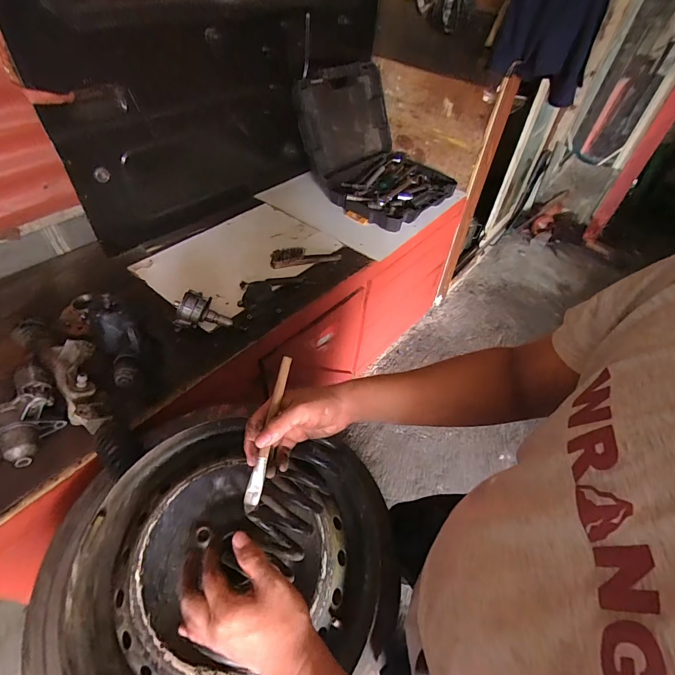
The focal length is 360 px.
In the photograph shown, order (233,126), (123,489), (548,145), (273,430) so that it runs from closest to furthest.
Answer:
(273,430), (123,489), (233,126), (548,145)

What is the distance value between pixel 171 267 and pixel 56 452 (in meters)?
0.538

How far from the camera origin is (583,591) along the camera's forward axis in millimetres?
207

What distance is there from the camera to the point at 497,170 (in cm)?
174.2

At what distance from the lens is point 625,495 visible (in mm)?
197

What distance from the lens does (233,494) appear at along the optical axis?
0.539m

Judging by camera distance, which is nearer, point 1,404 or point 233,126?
point 1,404

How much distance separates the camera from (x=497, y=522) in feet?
0.959

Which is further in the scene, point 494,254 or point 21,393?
point 494,254

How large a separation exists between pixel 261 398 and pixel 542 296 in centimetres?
175.8

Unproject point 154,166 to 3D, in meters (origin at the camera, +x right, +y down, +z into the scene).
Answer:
(-0.532, -0.497, 1.066)

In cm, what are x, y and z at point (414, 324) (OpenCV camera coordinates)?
(38.6, -6.6, 182.1)

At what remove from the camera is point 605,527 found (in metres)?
0.205

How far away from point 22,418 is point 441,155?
147.1 centimetres

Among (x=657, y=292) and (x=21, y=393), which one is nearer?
(x=657, y=292)

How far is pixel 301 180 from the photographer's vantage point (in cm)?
136.3

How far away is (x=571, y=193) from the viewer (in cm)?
222.3

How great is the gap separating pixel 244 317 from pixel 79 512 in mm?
494

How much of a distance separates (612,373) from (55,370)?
3.027 ft

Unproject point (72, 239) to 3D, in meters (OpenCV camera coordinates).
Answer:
(-0.750, -0.278, 1.039)

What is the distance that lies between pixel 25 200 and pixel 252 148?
2.362 ft

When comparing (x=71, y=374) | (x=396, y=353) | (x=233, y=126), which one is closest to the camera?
(x=71, y=374)

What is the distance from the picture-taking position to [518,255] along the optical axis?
222.1 centimetres
